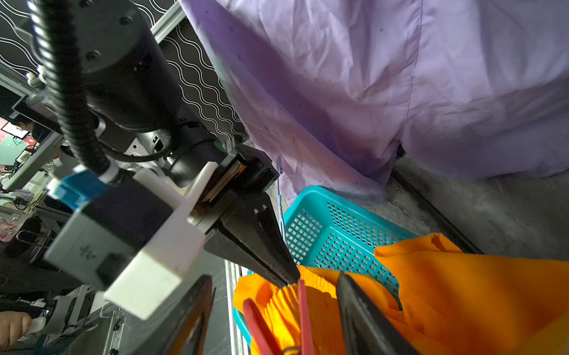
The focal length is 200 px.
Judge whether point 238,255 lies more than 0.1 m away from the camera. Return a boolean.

true

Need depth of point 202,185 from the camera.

12.4 cm

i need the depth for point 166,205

9.6 cm

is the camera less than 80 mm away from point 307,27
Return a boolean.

false

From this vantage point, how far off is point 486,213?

31.4 cm

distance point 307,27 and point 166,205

15.9 cm

